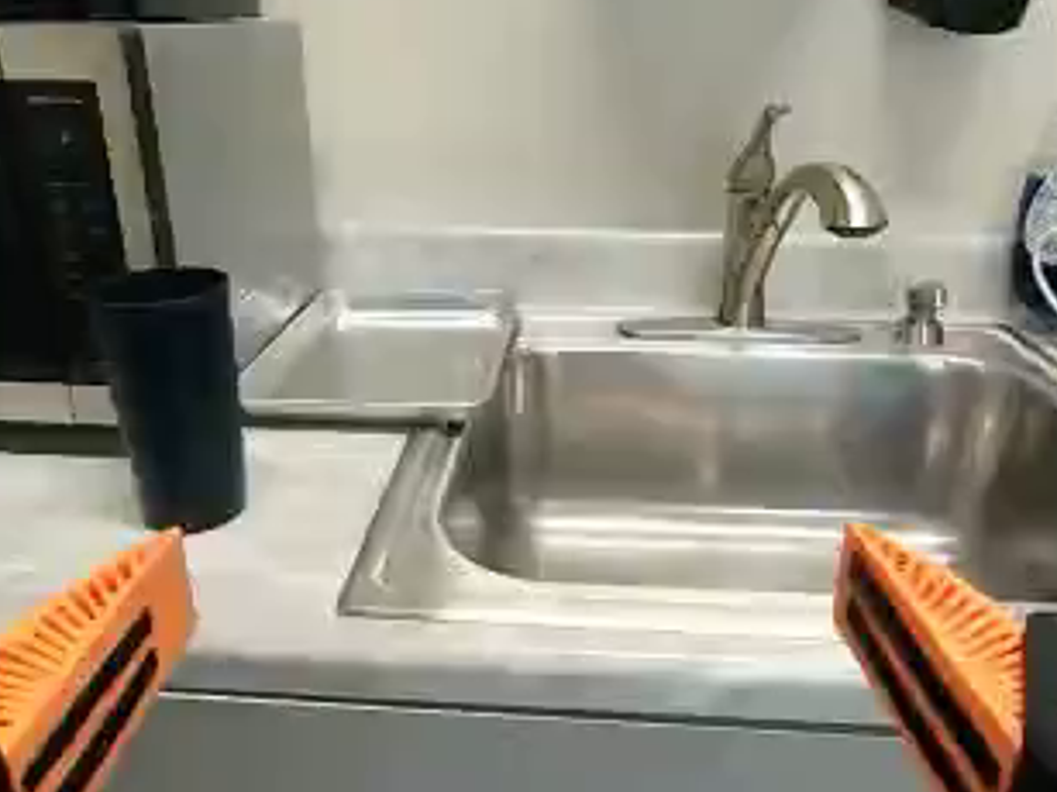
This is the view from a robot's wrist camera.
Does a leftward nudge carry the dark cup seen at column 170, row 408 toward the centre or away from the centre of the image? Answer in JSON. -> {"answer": "away from the centre"}
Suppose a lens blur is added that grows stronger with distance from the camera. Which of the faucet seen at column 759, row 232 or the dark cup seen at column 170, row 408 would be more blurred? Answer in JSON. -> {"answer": "the faucet"}
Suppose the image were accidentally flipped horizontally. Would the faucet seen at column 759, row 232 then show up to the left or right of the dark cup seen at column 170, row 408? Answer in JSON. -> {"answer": "left"}
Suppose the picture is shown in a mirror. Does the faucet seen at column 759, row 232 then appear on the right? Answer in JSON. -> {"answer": "no"}
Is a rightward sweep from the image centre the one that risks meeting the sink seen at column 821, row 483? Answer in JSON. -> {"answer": "yes"}
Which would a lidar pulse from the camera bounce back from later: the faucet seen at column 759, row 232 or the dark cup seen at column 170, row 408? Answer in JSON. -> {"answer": "the faucet"}
